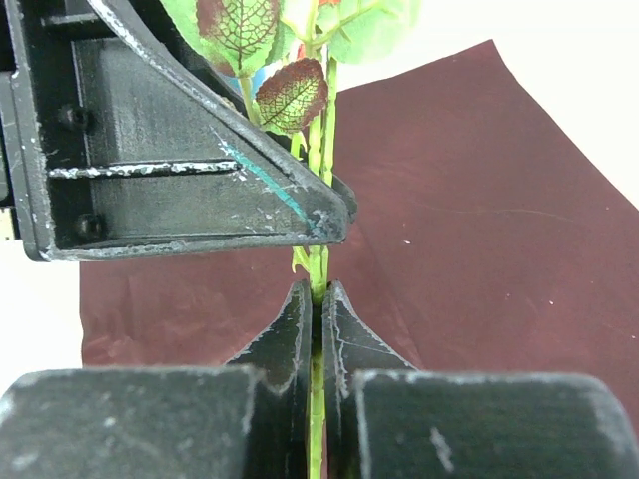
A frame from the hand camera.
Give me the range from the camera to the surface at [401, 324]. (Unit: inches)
About 14.9 in

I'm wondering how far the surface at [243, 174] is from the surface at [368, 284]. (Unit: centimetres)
About 29.1 cm

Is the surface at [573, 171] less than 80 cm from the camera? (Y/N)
Y

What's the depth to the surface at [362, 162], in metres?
About 0.469 m

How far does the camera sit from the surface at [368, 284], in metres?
About 0.398 m

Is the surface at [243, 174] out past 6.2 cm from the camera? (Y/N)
Y

